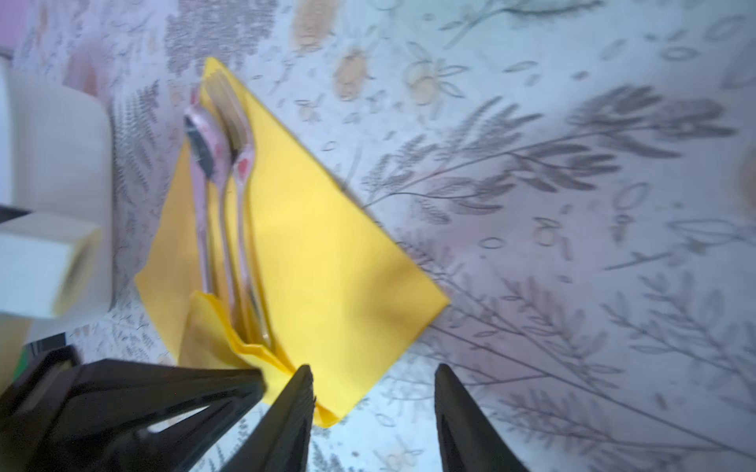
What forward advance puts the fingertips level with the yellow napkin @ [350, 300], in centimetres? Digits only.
3.7
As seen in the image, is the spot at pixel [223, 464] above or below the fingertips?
below
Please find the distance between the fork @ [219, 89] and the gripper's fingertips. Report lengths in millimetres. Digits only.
179
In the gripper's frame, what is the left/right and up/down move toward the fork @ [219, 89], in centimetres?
9.5 to the left, 8.7 up
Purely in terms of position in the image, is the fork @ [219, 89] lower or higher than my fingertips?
higher
